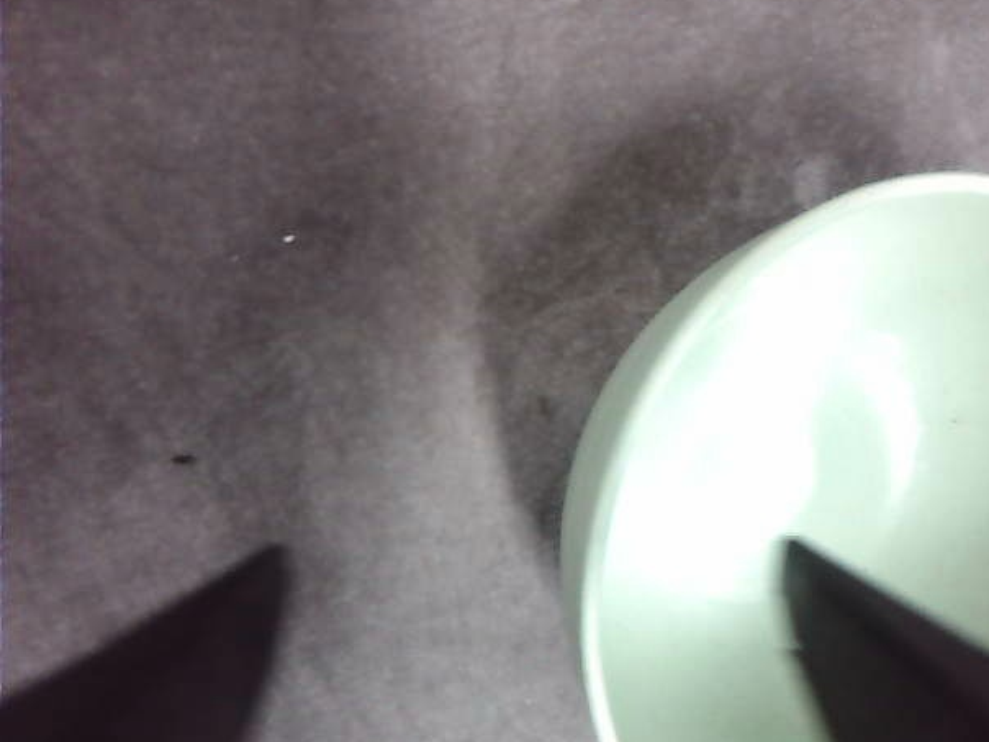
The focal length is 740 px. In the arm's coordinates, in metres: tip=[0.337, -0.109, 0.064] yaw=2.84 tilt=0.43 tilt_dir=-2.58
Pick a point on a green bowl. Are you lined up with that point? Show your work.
Green bowl: pixel (839, 390)
Where the gripper would land: (542, 561)
Error right in the picture ≈ 0.083 m
Error up in the picture ≈ 0.026 m
Picture right, in the arm's axes = (cos(yaw), sin(yaw)) = (cos(2.84), sin(2.84)) = (-0.955, 0.297)
Picture up, in the arm's axes = (-sin(yaw), cos(yaw)) = (-0.297, -0.955)
Move = error right * picture right + error up * picture up = 0.083 * (-0.955, 0.297) + 0.026 * (-0.297, -0.955) = (-0.087, 0.000) m
Goal = tip + move = (0.337, -0.109) + (-0.087, 0.000) = (0.250, -0.109) m
Distance to move = sqrt((-0.087)^2 + 0.000^2) = 0.087 m
Lined up (within 0.02 m)? 0.087 >= 0.02, so no
